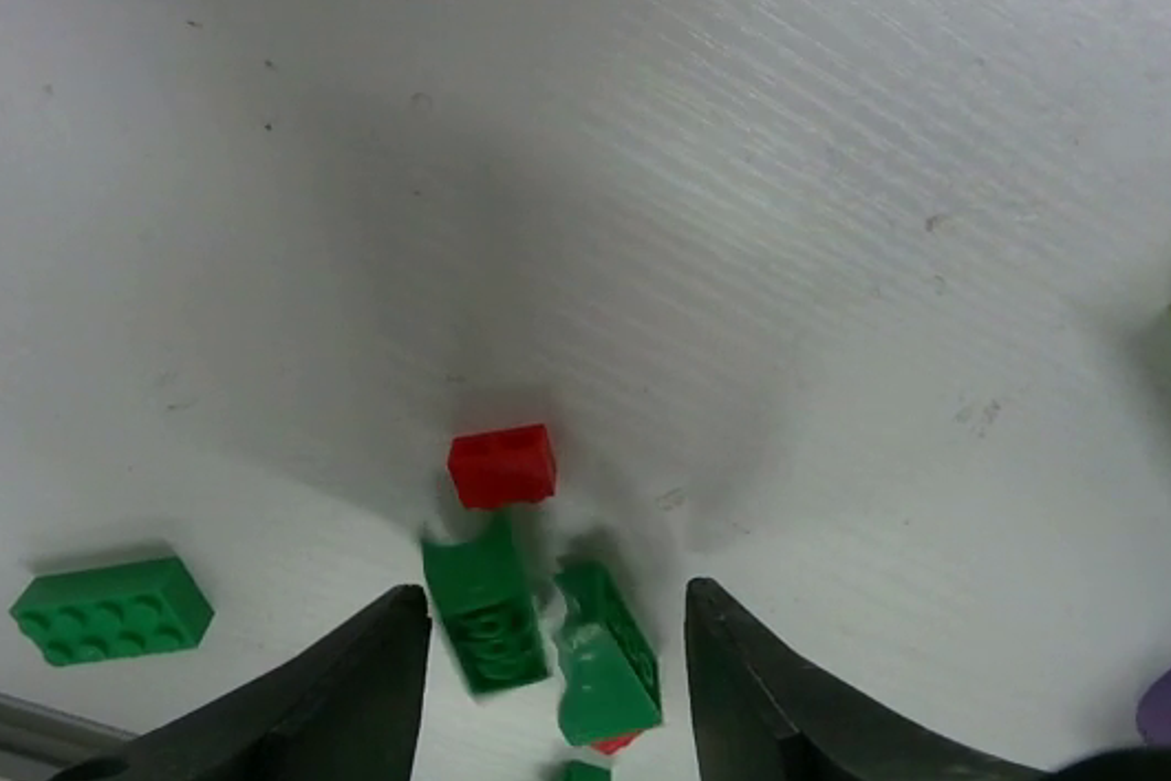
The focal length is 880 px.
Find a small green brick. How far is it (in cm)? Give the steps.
Pixel: (137, 607)
Edge pixels: (18, 626), (203, 599)
Size in pixels = √((203 − 18)² + (626 − 599)²) = 187 px
Actual size ≈ 3.3 cm
Depth = focal length × actual size ÷ size in pixels = 880 × 3.3 ÷ 187 = 15.5 cm
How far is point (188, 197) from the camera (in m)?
0.122
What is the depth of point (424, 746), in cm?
19.7
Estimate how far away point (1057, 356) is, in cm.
13.4
